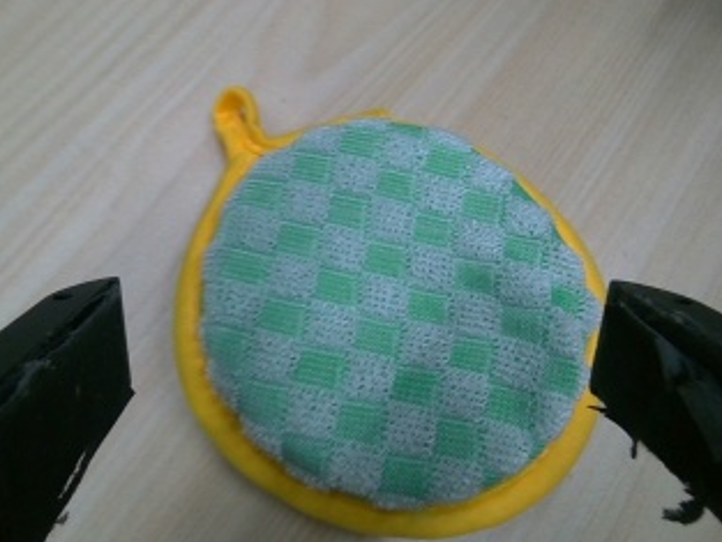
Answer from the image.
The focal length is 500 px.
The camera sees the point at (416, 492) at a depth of 12.1 centimetres.
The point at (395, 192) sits 14.2 centimetres from the camera.
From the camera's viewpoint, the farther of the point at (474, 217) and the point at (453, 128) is the point at (453, 128).
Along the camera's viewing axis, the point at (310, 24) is 19.0 centimetres out.
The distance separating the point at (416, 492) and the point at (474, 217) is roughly 7.3 centimetres.
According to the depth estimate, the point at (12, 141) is 15.8 centimetres from the camera.
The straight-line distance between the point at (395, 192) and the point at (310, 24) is 9.1 centimetres.
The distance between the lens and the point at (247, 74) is 17.9 centimetres.
